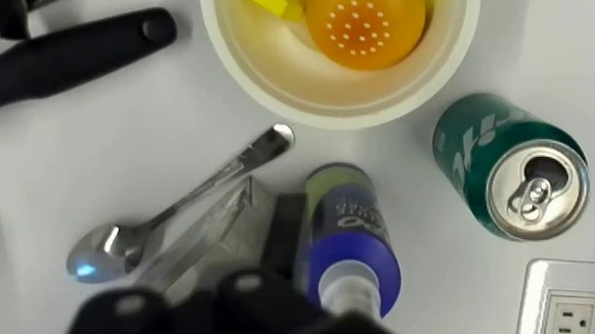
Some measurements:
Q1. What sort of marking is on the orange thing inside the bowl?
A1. Small white dots

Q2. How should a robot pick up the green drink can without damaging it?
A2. Grip it gently around its sides and keep it upright, since the thin metal dents easily and it may be open.

Q3. Which would the camera see as farther away: the point at (371,17) or the point at (7,186)?
A3. point at (7,186)

Q4. distance camera the point at (581,89)
Report lengths in centimeters. Roughly is fine.
A4. 43

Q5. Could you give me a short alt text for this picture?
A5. A white tabletop seen from above with kitchen items, including a bowl, a spoon, a bottle and a drink can.

Q6. Estimate the distance between the camera and the point at (324,251). Report lengths in centimeters. Roughly is fine.
A6. 32

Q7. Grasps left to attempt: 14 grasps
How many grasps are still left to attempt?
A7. 14 grasps

